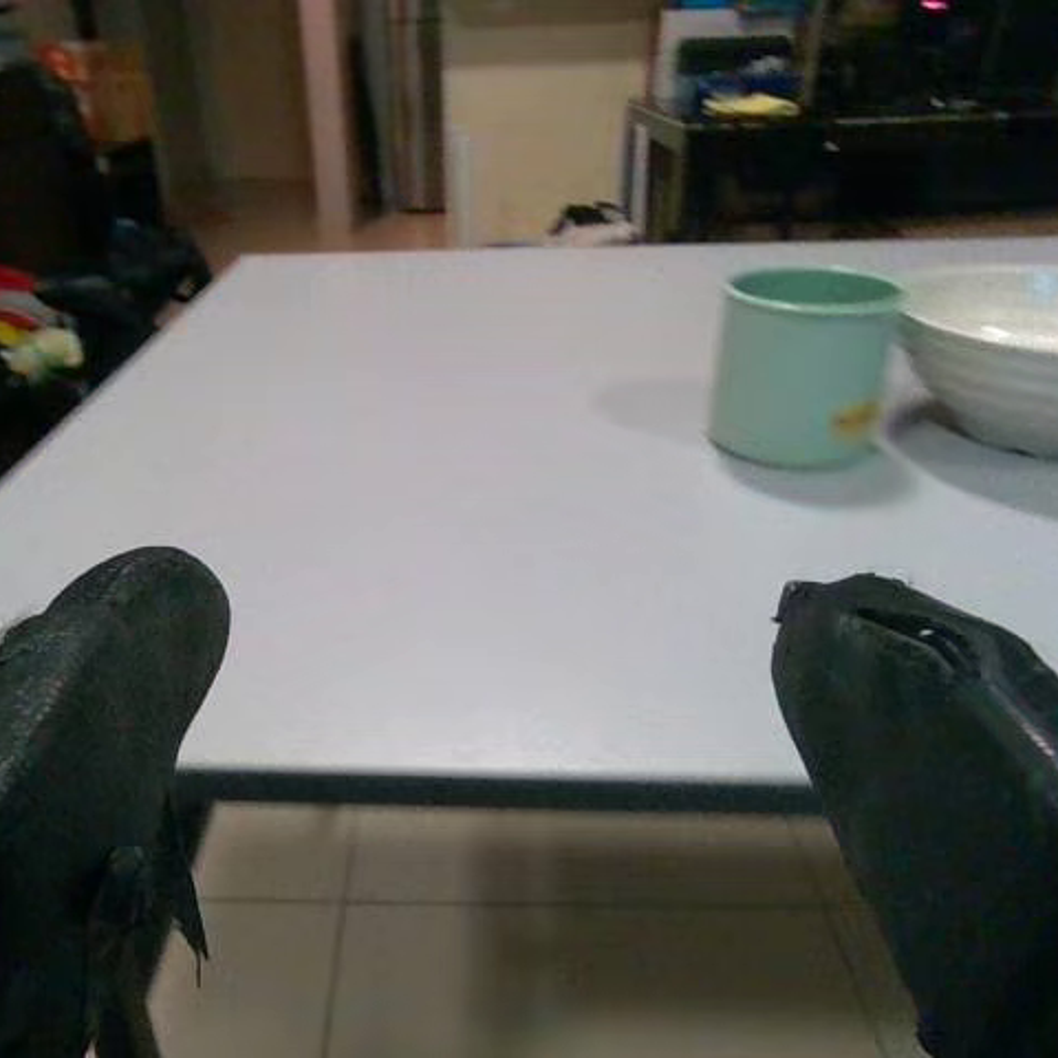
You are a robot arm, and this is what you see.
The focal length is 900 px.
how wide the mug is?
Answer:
7.5 centimeters.
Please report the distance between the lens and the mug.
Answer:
39.5 centimeters.
